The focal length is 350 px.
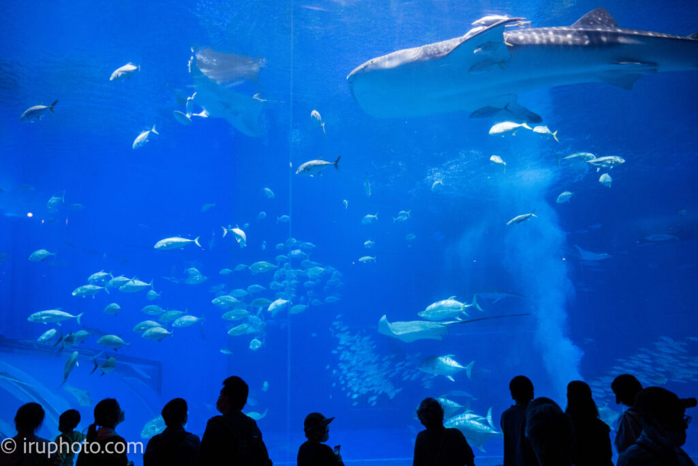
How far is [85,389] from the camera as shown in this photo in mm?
11469

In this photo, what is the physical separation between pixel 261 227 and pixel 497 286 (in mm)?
13626

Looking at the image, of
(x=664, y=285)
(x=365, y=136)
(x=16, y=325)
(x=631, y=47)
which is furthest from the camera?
(x=664, y=285)

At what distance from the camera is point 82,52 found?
8.59 metres

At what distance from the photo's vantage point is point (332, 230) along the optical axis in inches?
1091

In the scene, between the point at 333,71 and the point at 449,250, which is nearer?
the point at 333,71

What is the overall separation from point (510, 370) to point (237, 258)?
48.3 ft

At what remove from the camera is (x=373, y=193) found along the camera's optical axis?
20.4 meters

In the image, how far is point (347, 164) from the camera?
16469 mm

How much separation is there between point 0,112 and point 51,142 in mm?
2546

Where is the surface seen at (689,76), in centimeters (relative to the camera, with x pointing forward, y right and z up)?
(920, 893, 409)

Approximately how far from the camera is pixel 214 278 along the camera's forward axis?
59.5 ft

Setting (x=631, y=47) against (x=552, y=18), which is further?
(x=552, y=18)

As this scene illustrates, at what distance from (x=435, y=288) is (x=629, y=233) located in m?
11.5

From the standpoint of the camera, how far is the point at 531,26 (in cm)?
775

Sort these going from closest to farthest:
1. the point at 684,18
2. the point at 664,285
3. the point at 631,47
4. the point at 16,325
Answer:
the point at 631,47 < the point at 684,18 < the point at 16,325 < the point at 664,285

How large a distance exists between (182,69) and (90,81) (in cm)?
268

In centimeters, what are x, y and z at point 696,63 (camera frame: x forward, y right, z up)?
(471, 467, 227)

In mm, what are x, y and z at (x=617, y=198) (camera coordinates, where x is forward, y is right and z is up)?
(18969, 14515, 1844)

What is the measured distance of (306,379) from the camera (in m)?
18.0

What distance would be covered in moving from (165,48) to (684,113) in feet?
50.2

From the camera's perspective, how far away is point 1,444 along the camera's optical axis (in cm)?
211

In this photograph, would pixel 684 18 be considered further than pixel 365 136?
No
